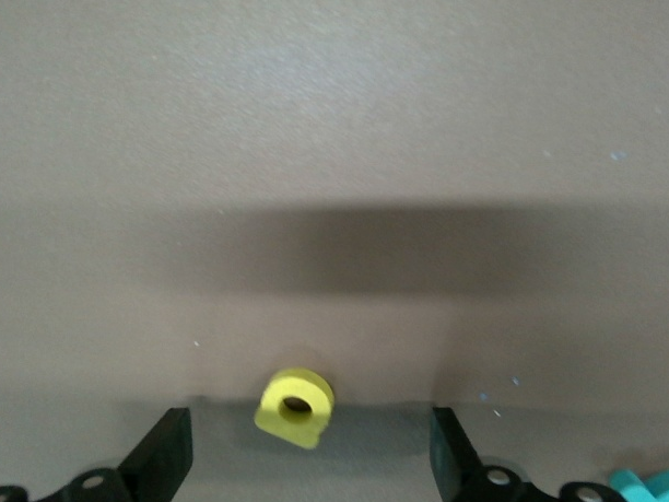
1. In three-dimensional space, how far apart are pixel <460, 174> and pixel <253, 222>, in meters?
approx 0.068 m
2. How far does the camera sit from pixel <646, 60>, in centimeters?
12.0 cm.
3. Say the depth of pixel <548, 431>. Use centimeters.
About 14.6 cm from the camera.
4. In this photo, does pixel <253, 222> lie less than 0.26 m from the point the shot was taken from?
Yes.
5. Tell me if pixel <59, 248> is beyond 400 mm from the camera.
No.
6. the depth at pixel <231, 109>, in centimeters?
13.3 cm from the camera.
